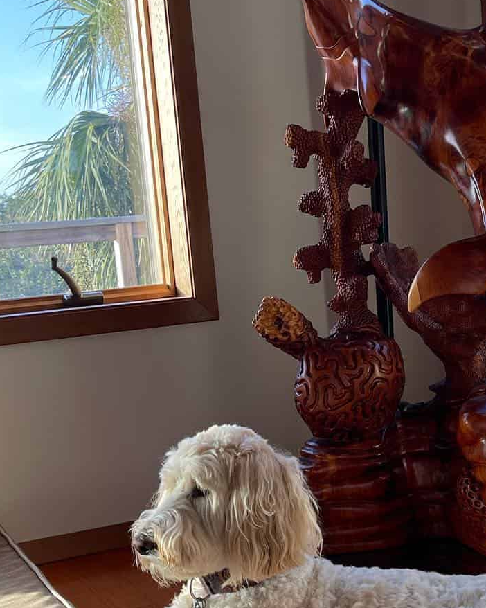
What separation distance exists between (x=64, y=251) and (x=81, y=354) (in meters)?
0.40

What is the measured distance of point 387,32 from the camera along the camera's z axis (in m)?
2.27

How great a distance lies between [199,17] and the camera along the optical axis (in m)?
3.13

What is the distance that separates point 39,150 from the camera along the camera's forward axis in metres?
3.08

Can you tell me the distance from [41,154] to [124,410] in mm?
933

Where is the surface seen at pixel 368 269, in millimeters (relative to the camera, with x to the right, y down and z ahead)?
(351, -94, 2520)

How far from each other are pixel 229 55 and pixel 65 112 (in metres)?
0.61

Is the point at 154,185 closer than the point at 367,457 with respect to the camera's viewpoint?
No

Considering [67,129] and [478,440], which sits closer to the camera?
[478,440]

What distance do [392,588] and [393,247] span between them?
1085 millimetres

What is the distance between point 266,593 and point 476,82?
4.31ft

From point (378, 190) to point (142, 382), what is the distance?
1.01m

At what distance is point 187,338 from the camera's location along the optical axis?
310cm

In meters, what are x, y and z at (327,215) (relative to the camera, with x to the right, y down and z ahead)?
(0.24, -0.24, 2.52)

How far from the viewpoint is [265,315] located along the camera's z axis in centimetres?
240

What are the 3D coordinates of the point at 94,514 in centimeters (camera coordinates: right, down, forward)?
(-51, 73, 298)

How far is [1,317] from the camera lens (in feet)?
9.33

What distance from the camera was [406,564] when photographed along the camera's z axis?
7.94ft

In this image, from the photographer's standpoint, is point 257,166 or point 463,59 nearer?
point 463,59

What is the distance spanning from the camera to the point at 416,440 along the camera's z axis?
241cm

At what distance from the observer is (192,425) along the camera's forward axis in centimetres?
312
